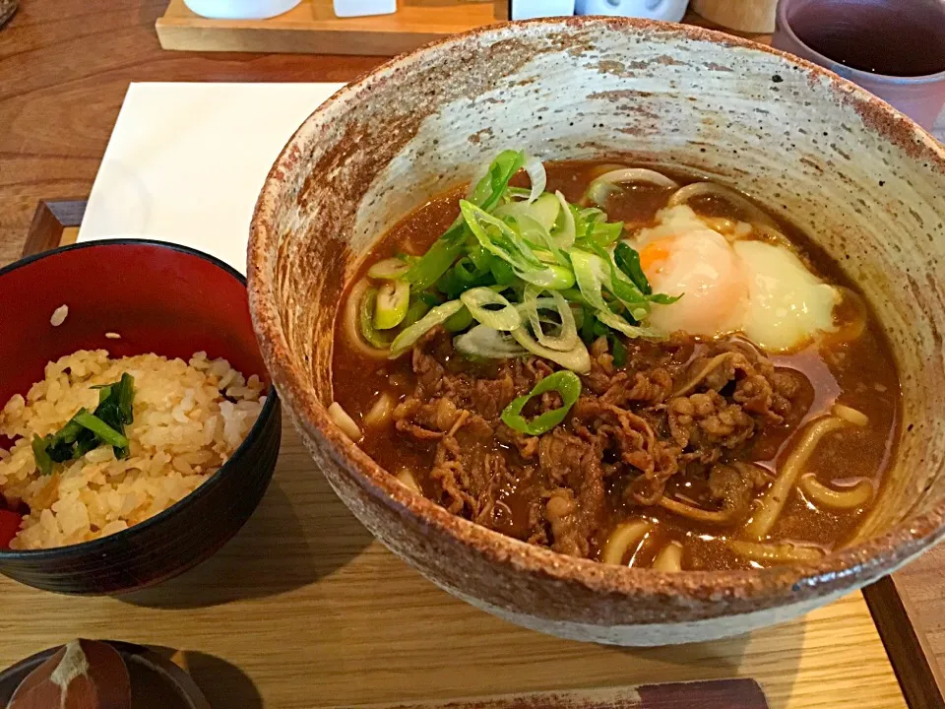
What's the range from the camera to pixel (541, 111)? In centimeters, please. Looks like 33.0 cm.
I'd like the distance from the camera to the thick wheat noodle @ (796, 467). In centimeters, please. Maybe 28.5 cm.
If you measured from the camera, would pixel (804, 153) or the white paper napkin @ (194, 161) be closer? Pixel (804, 153) is nearer the lens.
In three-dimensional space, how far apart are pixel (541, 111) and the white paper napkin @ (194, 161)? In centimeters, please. Roughly 14.2 cm.
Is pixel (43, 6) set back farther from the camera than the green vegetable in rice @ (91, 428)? Yes.
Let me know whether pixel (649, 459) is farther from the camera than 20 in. No.
